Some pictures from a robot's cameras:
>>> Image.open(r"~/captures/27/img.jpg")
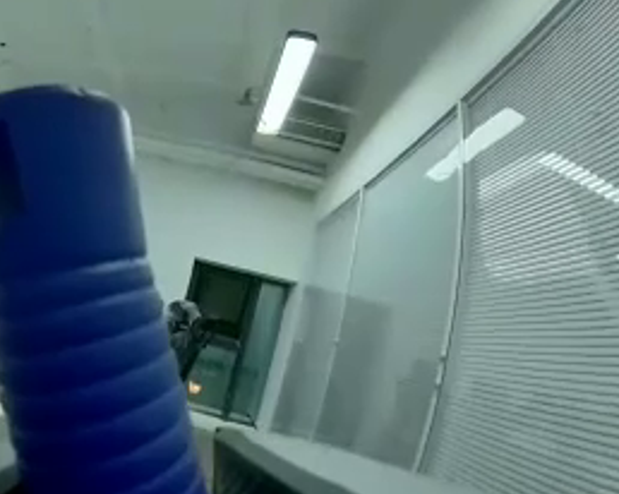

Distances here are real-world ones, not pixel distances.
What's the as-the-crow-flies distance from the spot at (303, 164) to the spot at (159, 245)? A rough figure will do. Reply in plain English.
Measured in 3D, the distance from the spot at (303, 164) to the spot at (159, 245) is 6ft.
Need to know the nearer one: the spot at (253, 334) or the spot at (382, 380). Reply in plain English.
Measured from the camera, the closer of the spot at (253, 334) and the spot at (382, 380) is the spot at (382, 380).
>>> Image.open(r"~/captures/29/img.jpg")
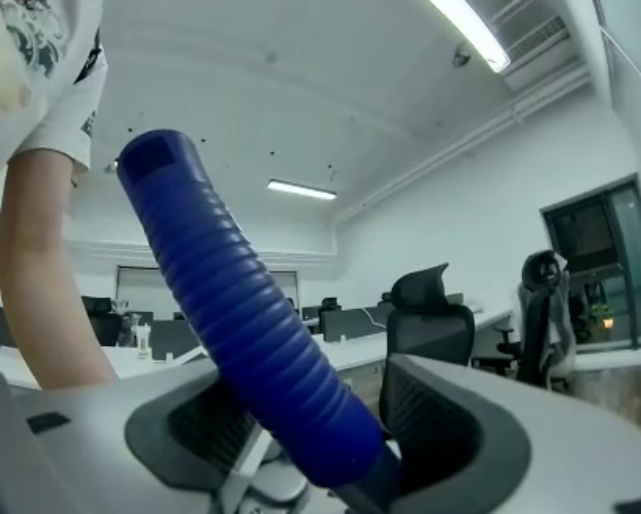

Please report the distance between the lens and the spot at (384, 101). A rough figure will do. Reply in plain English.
Seen from the camera, the spot at (384, 101) lies at a depth of 9ft.
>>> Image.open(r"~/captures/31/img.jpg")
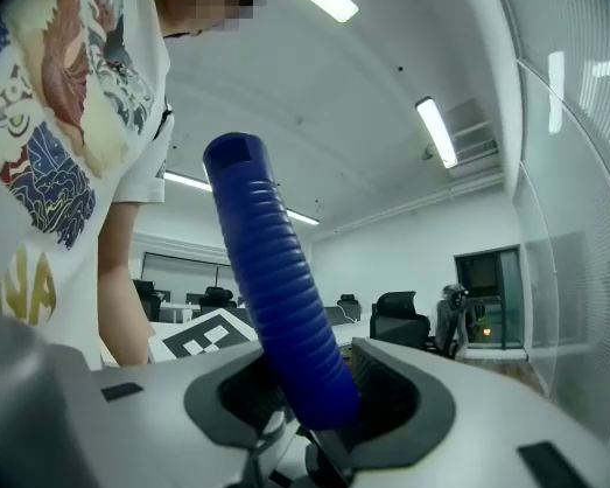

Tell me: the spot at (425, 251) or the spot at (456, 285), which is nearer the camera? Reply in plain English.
Looking at the spot at (425, 251) and the spot at (456, 285), what sits nearer the lens is the spot at (456, 285).
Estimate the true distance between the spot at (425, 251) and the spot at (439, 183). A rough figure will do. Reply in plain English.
The spot at (439, 183) lies at a distance from the spot at (425, 251) of about 5ft.
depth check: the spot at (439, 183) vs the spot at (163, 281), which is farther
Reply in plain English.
Measured from the camera, the farther of the spot at (439, 183) and the spot at (163, 281) is the spot at (163, 281).
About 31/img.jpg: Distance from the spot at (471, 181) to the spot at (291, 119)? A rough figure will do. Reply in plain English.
The vector from the spot at (291, 119) to the spot at (471, 181) has a length of 11ft.
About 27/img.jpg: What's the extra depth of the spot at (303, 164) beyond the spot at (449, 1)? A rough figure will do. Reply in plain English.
From the viewpoint, the spot at (303, 164) is farther than the spot at (449, 1) by approximately 7ft.
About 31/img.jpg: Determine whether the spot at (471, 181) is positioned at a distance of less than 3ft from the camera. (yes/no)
No
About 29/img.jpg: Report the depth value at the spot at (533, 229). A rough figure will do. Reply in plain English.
The photo places the spot at (533, 229) at a depth of 7ft.
